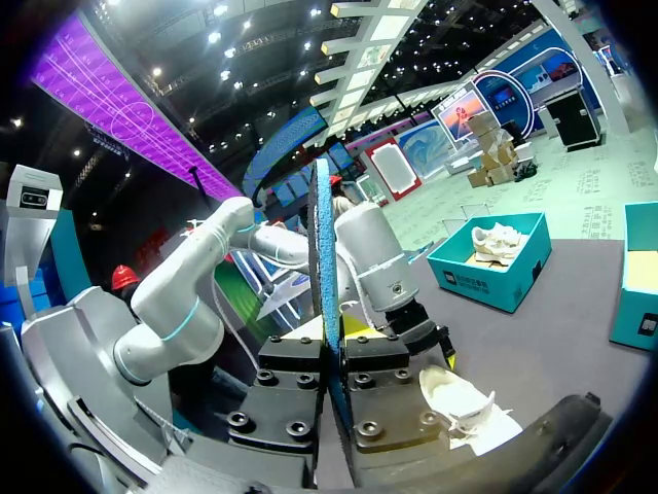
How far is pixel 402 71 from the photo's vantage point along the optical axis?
6.82 m

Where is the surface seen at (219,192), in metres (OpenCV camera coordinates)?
(-4.419, -1.687, 7.542)

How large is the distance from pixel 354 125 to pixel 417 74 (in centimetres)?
375.6

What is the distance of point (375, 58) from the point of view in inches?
230.15

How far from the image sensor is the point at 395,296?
347 millimetres

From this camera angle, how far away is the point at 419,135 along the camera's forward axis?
7428 millimetres

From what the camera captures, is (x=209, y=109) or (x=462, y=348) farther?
(x=209, y=109)

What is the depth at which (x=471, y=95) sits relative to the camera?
15.875 ft

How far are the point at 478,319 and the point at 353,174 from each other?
831.4 cm

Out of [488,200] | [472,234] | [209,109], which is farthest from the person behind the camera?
[209,109]

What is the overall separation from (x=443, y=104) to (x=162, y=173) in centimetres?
1071.1

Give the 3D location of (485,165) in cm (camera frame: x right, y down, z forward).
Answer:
(304.5, -142.2, 341.2)

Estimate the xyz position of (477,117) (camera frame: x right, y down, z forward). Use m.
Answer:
(2.679, -2.202, 2.952)

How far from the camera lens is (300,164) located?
8053 mm

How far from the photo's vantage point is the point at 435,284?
31.39 inches

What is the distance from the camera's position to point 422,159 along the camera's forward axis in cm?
767.9

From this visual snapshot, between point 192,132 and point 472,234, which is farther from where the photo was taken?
point 192,132

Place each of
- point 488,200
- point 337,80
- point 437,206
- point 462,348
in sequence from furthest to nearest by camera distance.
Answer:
point 337,80
point 437,206
point 488,200
point 462,348

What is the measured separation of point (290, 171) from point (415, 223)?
214.39 inches

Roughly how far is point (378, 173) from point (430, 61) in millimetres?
5507

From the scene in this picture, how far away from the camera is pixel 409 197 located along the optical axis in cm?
741.8

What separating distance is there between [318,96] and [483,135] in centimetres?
630.3

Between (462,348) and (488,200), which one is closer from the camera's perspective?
(462,348)
